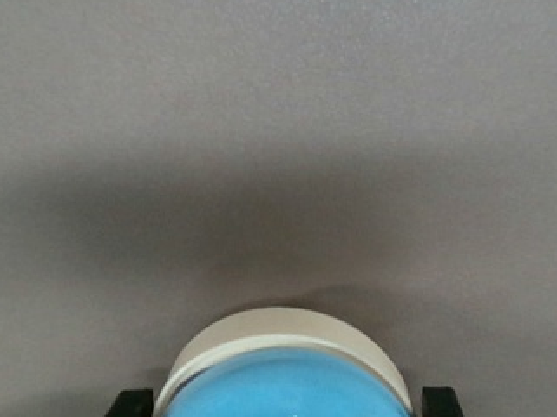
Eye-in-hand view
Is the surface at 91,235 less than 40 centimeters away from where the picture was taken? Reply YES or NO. YES
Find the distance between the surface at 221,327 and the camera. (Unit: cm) about 15.7 centimeters
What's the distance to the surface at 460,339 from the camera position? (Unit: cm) about 17.0 centimeters
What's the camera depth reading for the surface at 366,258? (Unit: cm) about 16.7 centimeters
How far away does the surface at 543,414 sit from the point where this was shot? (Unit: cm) about 17.4 centimeters
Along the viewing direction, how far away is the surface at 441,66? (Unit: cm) about 15.6 centimeters
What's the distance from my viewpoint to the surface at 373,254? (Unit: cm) about 16.7 centimeters
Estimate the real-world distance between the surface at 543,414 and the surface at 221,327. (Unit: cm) about 8.9 centimeters
